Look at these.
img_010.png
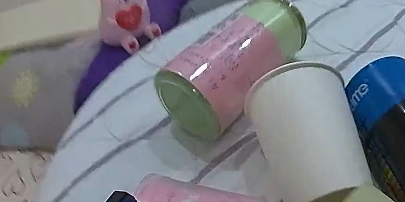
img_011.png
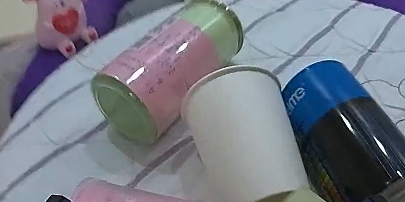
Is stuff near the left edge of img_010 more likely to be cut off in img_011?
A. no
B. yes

B

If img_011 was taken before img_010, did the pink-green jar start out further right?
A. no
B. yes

A

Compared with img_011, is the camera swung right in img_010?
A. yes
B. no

B

